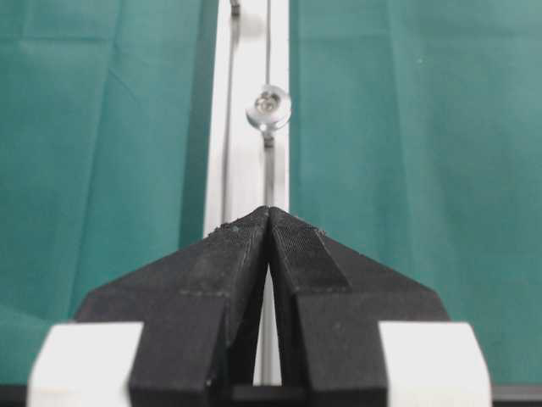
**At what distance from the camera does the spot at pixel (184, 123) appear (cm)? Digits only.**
43.5

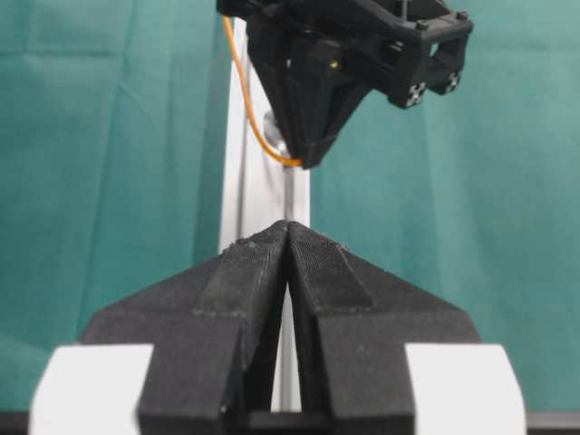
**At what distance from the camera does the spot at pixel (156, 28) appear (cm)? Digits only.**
50.0

